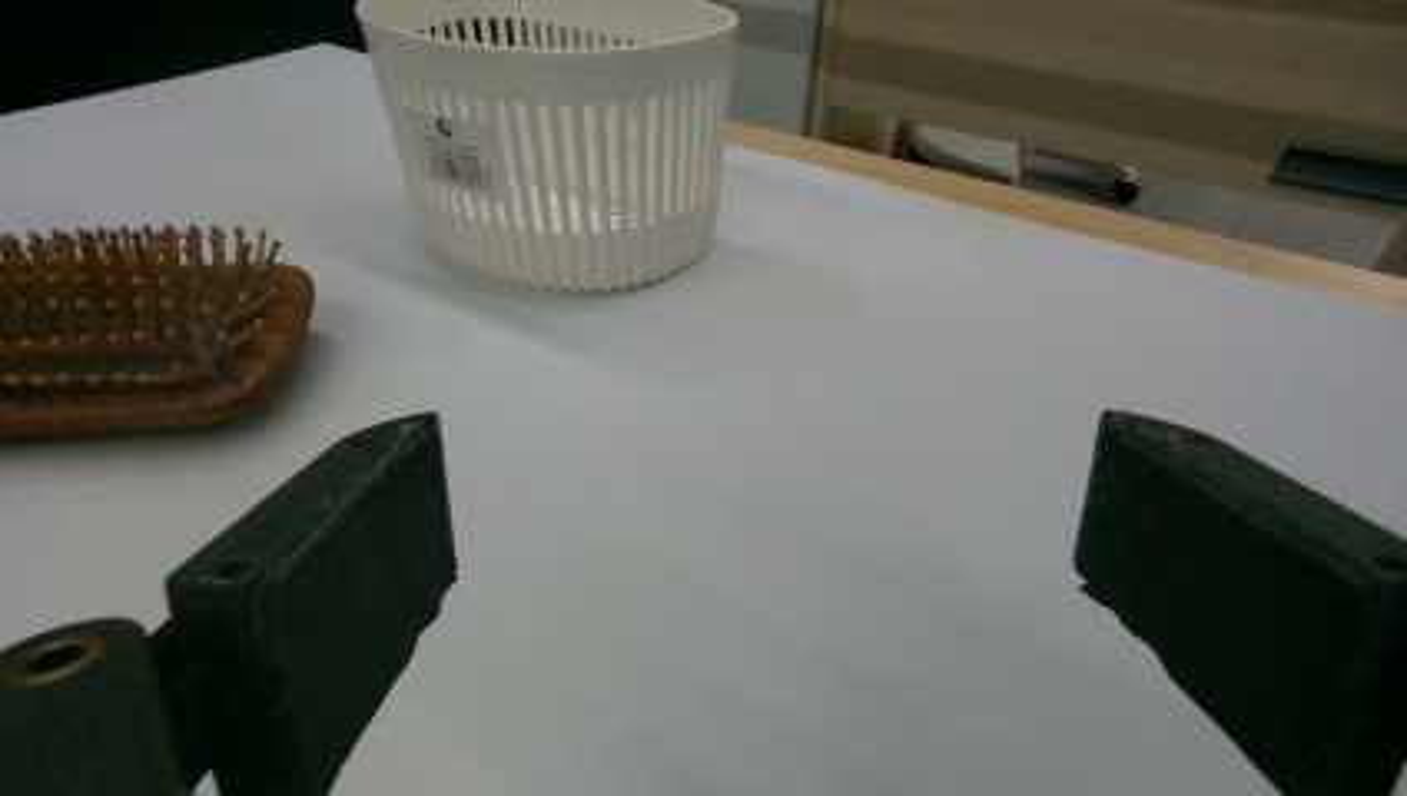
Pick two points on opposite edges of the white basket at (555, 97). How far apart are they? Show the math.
Physical size: about 13.3 cm
Edges: (399, 145), (721, 145)
Size in pixels = 721 - 399 = 322 px
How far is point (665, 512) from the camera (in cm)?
21.8
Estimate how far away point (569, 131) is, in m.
0.263
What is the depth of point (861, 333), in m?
0.297
